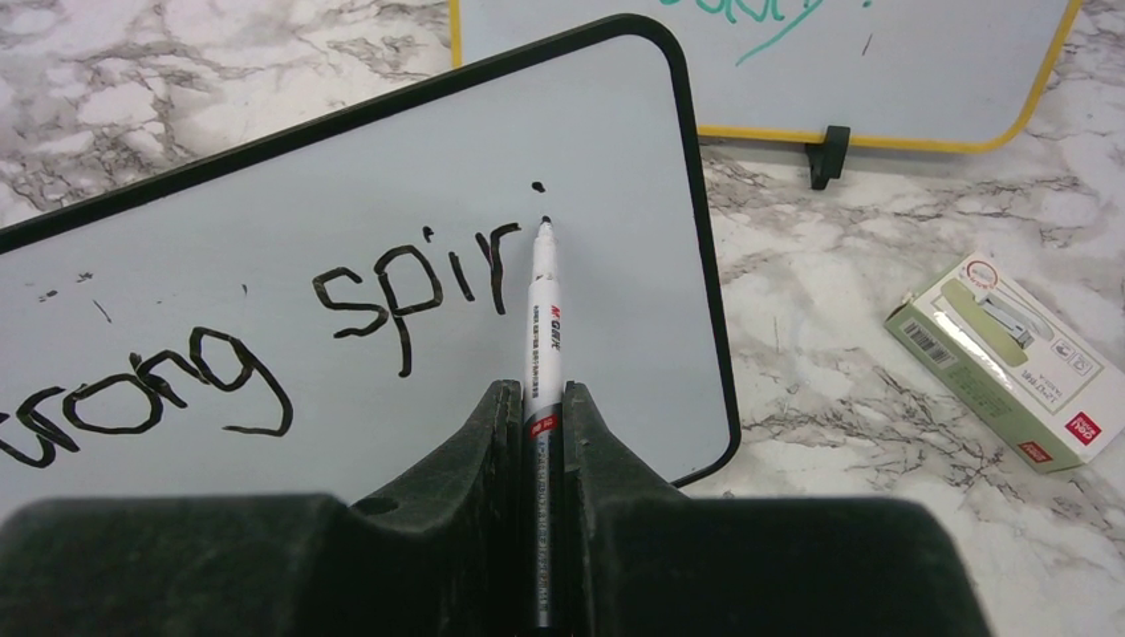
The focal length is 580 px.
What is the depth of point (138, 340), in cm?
18.8
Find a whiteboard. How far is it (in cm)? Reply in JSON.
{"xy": [174, 266], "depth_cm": 17.9}
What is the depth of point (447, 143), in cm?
17.9
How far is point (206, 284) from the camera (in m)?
0.18
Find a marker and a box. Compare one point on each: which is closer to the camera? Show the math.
Marker: at (548, 357), depth ~ 14.5 cm
Box: at (1014, 361), depth ~ 29.4 cm
Depths: 14.5 < 29.4
Closer: marker
